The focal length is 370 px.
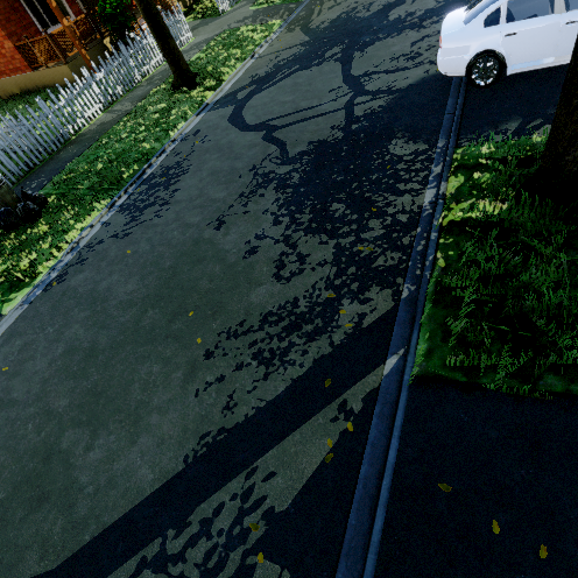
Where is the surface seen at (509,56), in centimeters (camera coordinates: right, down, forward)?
(414, -430, 703)

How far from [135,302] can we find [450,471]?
5.19 metres

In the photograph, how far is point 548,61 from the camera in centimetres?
685

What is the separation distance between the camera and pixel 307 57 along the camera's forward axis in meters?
11.8

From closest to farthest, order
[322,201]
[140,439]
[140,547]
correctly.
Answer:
1. [140,547]
2. [140,439]
3. [322,201]

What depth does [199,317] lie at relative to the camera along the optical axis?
218 inches

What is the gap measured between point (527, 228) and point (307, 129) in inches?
215

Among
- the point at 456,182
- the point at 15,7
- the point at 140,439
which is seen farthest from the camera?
the point at 15,7

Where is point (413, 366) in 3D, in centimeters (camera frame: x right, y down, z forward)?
(139, 87, 399)

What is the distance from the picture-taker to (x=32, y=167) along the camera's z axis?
11.6m

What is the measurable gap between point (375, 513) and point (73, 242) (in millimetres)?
7762

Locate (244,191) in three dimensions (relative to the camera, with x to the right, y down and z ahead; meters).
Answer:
(-0.84, -1.87, 7.59)

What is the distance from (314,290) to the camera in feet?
17.1

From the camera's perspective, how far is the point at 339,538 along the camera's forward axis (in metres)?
3.10

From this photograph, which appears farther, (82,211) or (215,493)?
(82,211)

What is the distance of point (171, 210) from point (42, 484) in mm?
5242

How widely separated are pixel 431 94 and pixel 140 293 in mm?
7085

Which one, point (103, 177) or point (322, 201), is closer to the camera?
point (322, 201)

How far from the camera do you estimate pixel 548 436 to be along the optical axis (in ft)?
9.92

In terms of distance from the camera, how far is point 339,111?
28.8 ft

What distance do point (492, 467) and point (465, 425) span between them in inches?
16.9

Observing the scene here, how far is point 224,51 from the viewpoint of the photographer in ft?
47.2

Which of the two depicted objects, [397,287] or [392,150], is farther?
[392,150]
